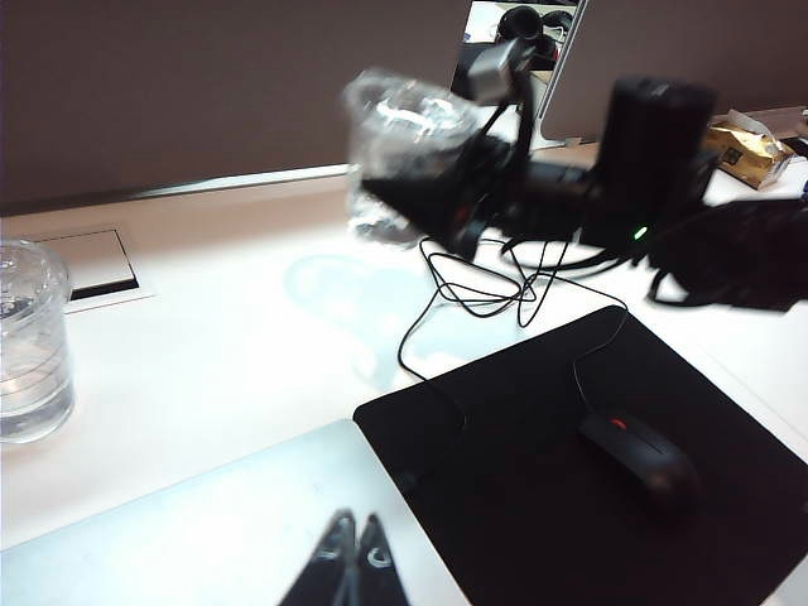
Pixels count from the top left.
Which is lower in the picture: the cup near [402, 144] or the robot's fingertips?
the robot's fingertips
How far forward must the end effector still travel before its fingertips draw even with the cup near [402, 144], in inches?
12.7
